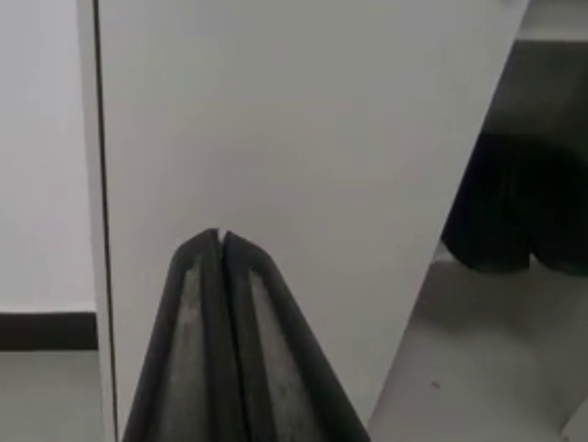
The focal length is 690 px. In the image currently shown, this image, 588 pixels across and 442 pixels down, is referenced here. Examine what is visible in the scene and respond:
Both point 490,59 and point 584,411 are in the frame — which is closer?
point 490,59

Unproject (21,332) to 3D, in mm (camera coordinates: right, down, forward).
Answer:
(-377, 153, 901)

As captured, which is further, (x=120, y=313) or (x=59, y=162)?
(x=59, y=162)

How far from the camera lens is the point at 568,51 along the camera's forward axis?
824 millimetres

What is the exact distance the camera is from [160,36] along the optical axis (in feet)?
1.306

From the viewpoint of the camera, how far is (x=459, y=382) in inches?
33.62

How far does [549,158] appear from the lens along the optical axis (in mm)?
774

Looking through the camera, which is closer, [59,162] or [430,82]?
[430,82]

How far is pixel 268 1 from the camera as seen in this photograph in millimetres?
402

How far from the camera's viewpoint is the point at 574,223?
72.4cm

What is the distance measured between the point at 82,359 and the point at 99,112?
23.73 inches

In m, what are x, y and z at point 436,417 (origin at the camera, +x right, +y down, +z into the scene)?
(0.159, 0.226, 0.811)

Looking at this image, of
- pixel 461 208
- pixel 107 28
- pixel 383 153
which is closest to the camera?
pixel 107 28

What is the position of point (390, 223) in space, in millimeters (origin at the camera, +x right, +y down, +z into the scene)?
(68, 3, 529)

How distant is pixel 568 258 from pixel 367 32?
1.178 feet

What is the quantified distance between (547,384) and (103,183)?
2.089 feet

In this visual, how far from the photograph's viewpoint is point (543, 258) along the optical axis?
68.7 cm

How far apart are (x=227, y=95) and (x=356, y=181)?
0.118 metres

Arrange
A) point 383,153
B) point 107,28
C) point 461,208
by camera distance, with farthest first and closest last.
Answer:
point 461,208
point 383,153
point 107,28

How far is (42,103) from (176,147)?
34.7cm

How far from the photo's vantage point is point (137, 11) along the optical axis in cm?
38.6

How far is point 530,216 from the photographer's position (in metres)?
0.724

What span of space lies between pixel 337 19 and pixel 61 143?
1.443 ft
